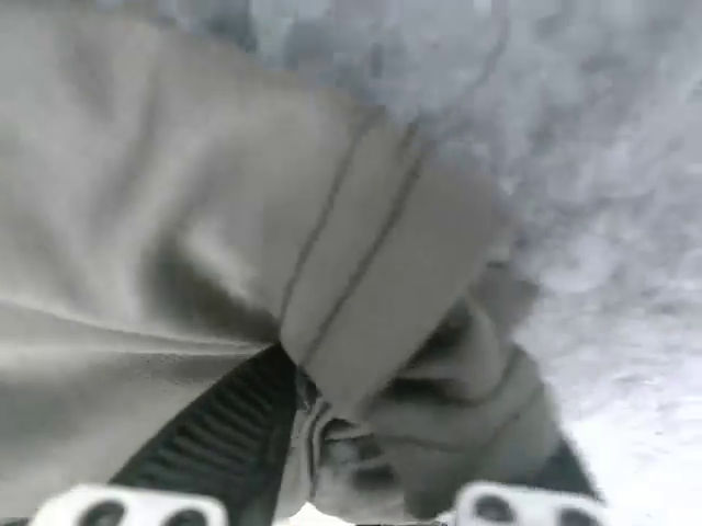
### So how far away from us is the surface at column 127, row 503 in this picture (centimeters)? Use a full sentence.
The z-distance from the camera to the surface at column 127, row 503 is 7.2 cm.

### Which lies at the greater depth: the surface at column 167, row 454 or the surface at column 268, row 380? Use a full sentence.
Comparing the surface at column 268, row 380 and the surface at column 167, row 454, the more distant object is the surface at column 268, row 380.

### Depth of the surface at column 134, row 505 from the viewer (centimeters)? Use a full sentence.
Judging by eye, the surface at column 134, row 505 is 7.3 cm from the camera.

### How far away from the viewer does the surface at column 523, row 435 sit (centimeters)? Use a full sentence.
Along the camera's viewing axis, the surface at column 523, row 435 is 9.1 cm out.

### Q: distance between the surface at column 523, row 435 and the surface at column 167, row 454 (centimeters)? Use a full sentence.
Between the surface at column 523, row 435 and the surface at column 167, row 454, the distance is 6.3 cm.

